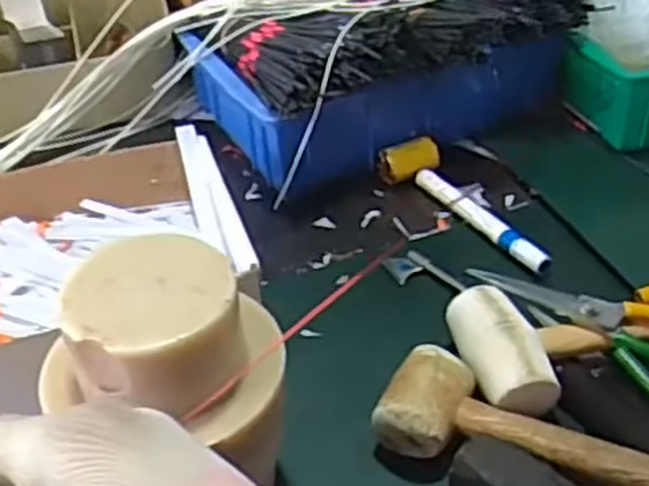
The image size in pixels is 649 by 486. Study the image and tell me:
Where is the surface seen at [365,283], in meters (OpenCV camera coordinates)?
(0.029, 0.029, 0.595)

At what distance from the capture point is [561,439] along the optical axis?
0.45 metres

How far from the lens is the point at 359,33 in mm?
635

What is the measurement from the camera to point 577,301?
51.5cm

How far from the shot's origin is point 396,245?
2.066 feet

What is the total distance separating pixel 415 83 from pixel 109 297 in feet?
1.25

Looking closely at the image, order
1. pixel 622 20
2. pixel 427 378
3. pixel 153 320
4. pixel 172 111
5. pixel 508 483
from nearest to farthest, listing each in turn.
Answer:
pixel 153 320 < pixel 508 483 < pixel 427 378 < pixel 622 20 < pixel 172 111

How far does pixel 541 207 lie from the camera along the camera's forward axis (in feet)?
2.18

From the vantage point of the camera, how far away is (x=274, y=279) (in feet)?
1.99

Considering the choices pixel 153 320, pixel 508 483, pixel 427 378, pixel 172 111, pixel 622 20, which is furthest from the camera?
pixel 172 111

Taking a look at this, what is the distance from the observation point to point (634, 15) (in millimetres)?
694

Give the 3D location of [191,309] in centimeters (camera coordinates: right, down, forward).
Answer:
(-5.7, 2.8, 36.3)

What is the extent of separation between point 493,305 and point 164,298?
220 mm

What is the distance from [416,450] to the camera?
46.4cm

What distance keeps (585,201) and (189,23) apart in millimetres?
374

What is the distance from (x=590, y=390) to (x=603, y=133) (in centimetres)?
29.5

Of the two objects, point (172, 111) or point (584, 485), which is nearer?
point (584, 485)

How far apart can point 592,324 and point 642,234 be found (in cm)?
21.7

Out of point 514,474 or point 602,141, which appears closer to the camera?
point 514,474

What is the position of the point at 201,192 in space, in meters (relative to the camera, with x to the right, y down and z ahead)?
(-0.088, -0.036, 0.602)

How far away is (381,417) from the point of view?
1.509 ft

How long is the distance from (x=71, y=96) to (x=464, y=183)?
0.35 meters

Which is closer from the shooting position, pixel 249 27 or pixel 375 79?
pixel 375 79
